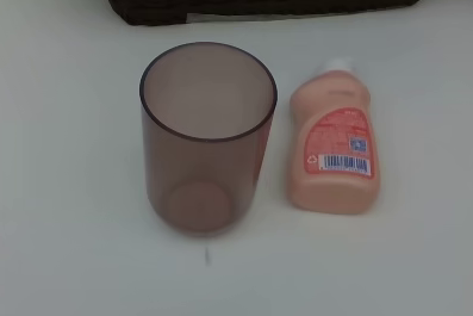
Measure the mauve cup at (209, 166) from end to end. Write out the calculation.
Physical size ≈ 10.9 cm
Edges: (209, 43), (209, 234)
Apparent size = 234 − 43 = 191 px
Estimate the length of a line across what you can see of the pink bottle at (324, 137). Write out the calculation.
Physical size ≈ 4.7 cm
Edges: (294, 137), (373, 137)
Apparent size = 373 − 294 = 79 px
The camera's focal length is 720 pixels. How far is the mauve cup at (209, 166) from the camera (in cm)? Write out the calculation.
Distance = focal length × physical size ÷ apparent size = 720 × 10.9 ÷ 191 = 41.1 cm
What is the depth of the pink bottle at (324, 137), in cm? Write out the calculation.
Distance = focal length × physical size ÷ apparent size = 720 × 4.7 ÷ 79 = 42.8 cm
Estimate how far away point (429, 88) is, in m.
0.50
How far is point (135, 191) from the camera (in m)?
0.44
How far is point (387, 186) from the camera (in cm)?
45.2
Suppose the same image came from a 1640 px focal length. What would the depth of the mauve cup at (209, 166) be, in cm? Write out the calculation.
Distance = focal length × physical size ÷ apparent size = 1640 × 10.9 ÷ 191 = 93.6 cm
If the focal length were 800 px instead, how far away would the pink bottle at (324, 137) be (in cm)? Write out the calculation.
Distance = focal length × physical size ÷ apparent size = 800 × 4.7 ÷ 79 = 47.6 cm
